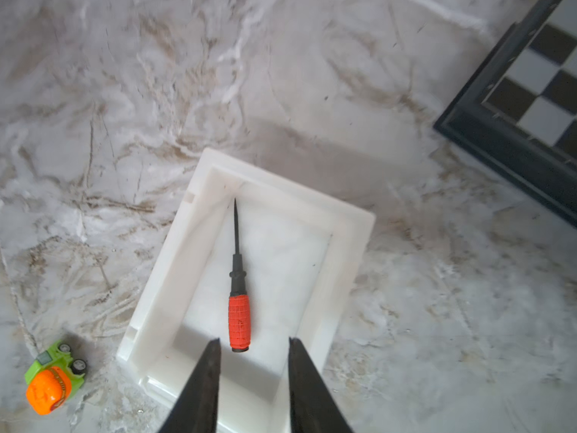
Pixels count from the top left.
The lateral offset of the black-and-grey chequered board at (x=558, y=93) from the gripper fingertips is 23cm to the right.
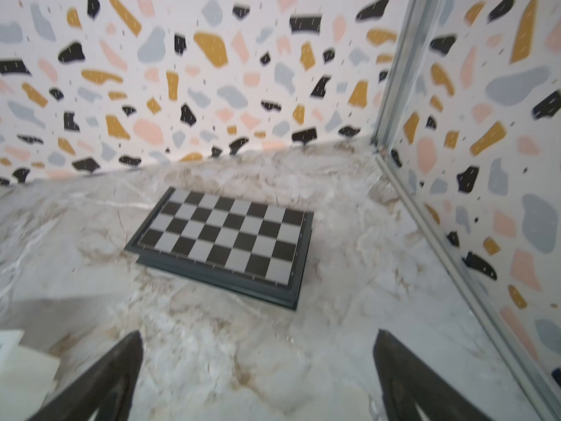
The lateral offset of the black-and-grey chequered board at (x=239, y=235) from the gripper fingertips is 3cm to the left.
